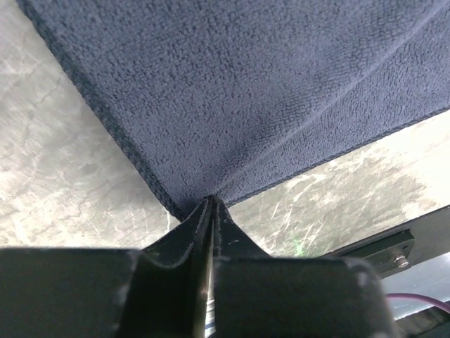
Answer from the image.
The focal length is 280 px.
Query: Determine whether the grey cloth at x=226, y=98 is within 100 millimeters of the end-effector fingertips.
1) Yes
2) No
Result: 1) Yes
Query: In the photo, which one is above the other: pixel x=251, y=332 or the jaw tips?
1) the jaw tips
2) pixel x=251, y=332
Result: 1) the jaw tips
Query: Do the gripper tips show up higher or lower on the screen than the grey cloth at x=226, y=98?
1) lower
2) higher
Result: 1) lower
